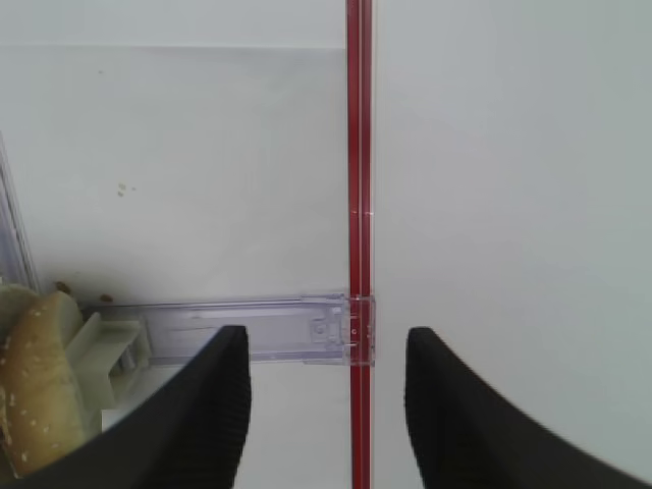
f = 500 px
- Could you tell me how far to the left or right the red strip seen at column 359, row 417 is from the fingers?
- Right: 0.5 cm.
- What's the distance from my viewpoint to the red strip seen at column 359, row 417?
A. 21.9 cm
B. 5.0 cm
C. 13.4 cm
D. 8.2 cm
- D
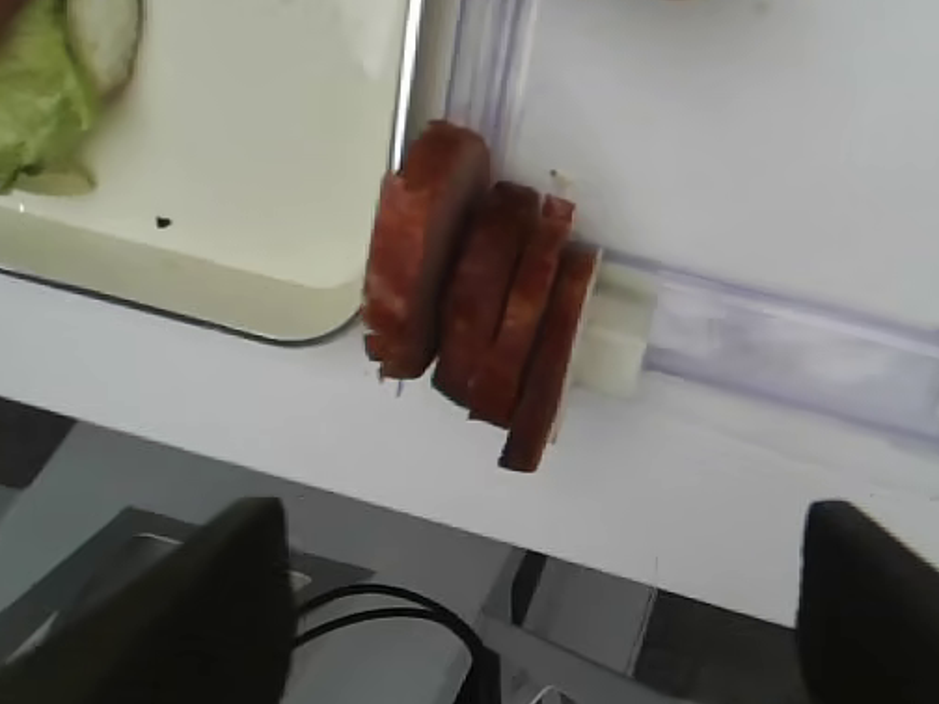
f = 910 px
- Could you tell me how far to the left or right the long cream-white metal-rimmed tray seen at column 241, row 153 is from the fingers?
A. right: 8.9 cm
B. left: 8.9 cm
- B
- What's the distance from my viewpoint to the long cream-white metal-rimmed tray seen at column 241, row 153?
A. 27.0 cm
B. 15.9 cm
- A
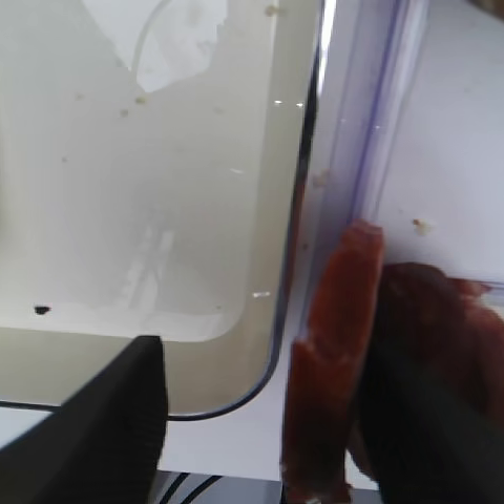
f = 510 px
- Could you tell me how far to the left or right the long cream-white metal-rimmed tray seen at column 142, row 121 is from the fingers?
A. left: 3.3 cm
B. right: 3.3 cm
- A
- What's the distance from my viewpoint to the long cream-white metal-rimmed tray seen at column 142, row 121?
A. 13.8 cm
B. 4.7 cm
C. 8.0 cm
D. 23.7 cm
- A
